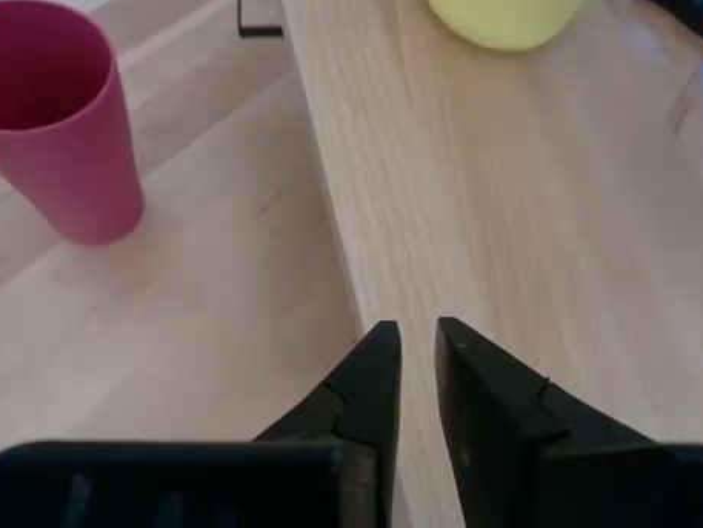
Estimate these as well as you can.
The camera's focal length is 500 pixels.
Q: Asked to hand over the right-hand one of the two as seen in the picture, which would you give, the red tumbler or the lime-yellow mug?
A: the lime-yellow mug
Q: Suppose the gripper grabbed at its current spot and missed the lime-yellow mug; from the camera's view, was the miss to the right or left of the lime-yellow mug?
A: left
